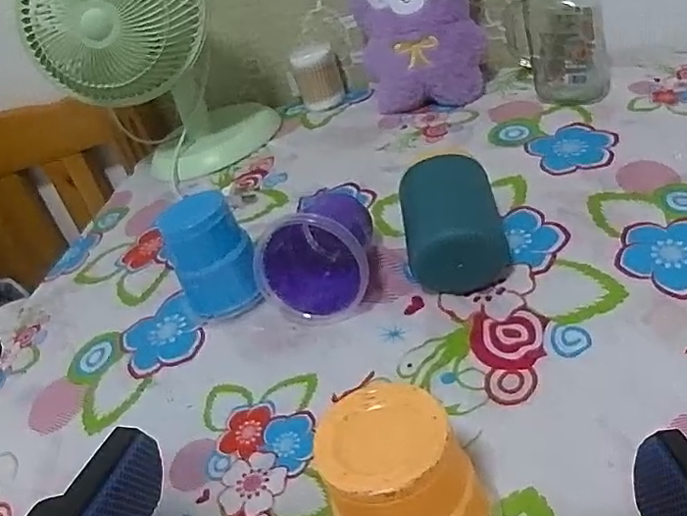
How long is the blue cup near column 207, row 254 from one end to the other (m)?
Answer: I'd guess 0.096m.
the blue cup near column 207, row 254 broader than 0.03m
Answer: yep
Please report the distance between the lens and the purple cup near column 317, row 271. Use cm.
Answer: About 44.2cm from the camera.
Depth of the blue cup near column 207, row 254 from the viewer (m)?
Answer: Roughly 0.407m.
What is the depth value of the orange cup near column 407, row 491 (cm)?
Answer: Looks like 20.5cm.
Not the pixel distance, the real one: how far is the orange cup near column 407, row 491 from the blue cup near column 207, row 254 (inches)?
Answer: My estimate is 10.2in.
